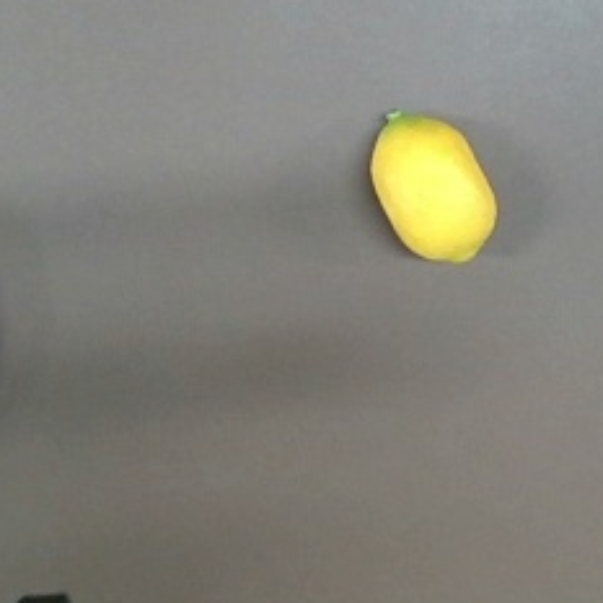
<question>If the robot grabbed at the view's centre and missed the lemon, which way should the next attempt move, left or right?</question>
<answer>right</answer>
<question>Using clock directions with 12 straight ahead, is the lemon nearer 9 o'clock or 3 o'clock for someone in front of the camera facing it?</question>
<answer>9 o'clock</answer>
